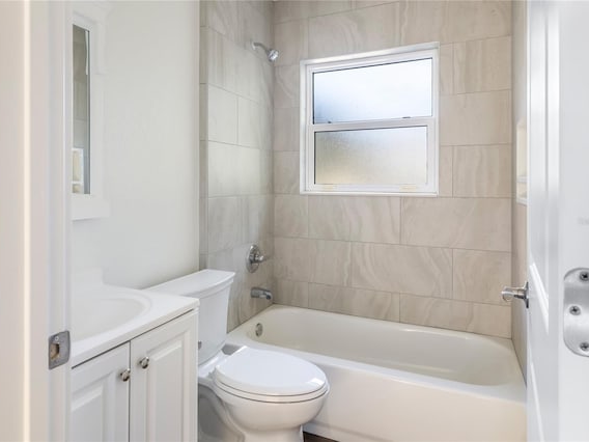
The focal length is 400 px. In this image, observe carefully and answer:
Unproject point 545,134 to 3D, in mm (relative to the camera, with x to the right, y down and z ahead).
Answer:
(377, -130, 606)

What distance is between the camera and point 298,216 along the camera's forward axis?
280cm

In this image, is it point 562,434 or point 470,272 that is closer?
point 562,434

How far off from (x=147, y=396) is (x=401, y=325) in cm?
174

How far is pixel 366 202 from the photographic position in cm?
261

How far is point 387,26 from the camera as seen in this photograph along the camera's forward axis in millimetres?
2497

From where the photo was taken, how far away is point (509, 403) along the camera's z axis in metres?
1.64

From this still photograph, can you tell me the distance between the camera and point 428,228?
97.1 inches

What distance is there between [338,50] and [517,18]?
1.05 meters

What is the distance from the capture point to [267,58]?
268 centimetres

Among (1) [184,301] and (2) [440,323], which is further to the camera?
(2) [440,323]

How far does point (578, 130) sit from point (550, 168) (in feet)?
0.49

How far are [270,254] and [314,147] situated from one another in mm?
828

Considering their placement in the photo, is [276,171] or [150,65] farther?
[276,171]

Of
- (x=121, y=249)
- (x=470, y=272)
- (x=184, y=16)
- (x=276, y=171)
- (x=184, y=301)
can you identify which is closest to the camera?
(x=184, y=301)

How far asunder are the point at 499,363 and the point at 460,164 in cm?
113

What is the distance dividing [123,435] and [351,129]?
2.21m

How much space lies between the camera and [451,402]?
1.72 metres

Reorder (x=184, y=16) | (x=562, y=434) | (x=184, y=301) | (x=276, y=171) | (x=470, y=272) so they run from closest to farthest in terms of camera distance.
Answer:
1. (x=562, y=434)
2. (x=184, y=301)
3. (x=184, y=16)
4. (x=470, y=272)
5. (x=276, y=171)

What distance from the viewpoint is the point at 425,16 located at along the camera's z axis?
240 cm

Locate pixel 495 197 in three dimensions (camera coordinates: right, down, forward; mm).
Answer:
(1141, -132, 2288)

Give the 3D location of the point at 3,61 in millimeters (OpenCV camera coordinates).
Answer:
(-396, -217, 527)

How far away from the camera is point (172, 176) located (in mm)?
1961
